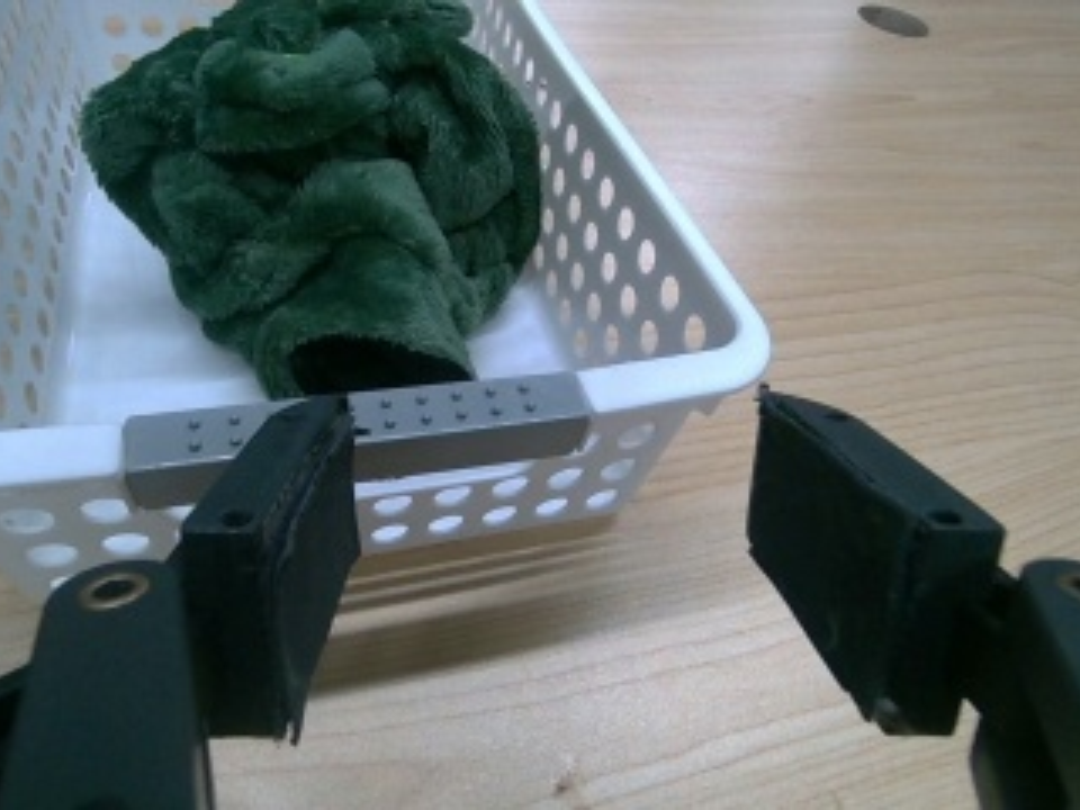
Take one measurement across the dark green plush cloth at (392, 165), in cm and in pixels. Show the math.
Actual span ≈ 11.7 cm
Opposite edges: (176, 292), (514, 94)
Span in the image = sqrt((514 - 176)^2 + (292 - 94)^2) = 392 px
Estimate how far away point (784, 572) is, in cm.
9.3
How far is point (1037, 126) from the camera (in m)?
0.417
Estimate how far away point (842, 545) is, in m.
0.080
